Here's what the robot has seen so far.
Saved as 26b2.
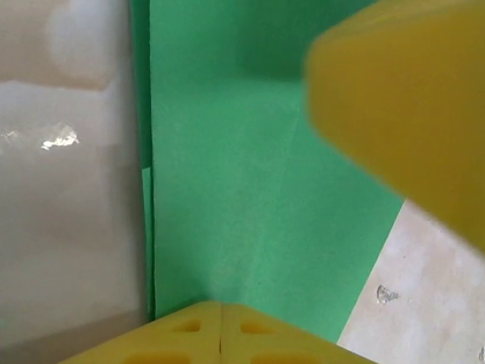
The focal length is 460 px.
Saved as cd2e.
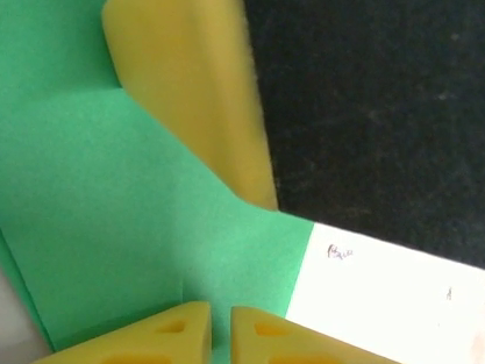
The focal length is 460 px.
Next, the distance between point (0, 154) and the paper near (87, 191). approx 1.5 cm
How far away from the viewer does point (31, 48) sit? Approximately 6.7 cm.
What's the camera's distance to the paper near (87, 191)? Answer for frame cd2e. Approximately 7.6 cm.
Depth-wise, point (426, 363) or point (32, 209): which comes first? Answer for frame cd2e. Point (32, 209), I think.
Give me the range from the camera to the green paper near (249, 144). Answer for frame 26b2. I'd say 9.9 cm.
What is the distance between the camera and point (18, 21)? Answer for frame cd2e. Looks like 6.5 cm.
